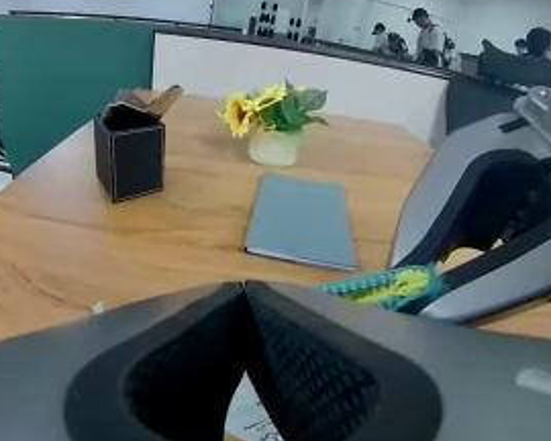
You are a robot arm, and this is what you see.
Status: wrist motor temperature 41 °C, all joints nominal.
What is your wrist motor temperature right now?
My wrist motor temperature is 41 °C.
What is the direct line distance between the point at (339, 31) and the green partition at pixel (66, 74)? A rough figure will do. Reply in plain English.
The segment joining the point at (339, 31) and the green partition at pixel (66, 74) has a length of 5.26 m.
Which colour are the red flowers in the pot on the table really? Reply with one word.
Yellow
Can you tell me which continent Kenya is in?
Kenya is in Africa.
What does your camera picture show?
It shows a wooden table with a black box, a small pot of yellow flowers and a grey-blue notebook, with gripper parts in the foreground and people in the background.
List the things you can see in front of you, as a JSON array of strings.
["wooden table", "black box", "yellow artificial-looking flowers in a white pot", "grey-blue notebook", "teal and yellow-green textured item", "grey and black gripper parts", "green panel", "white panel", "people in the background"]
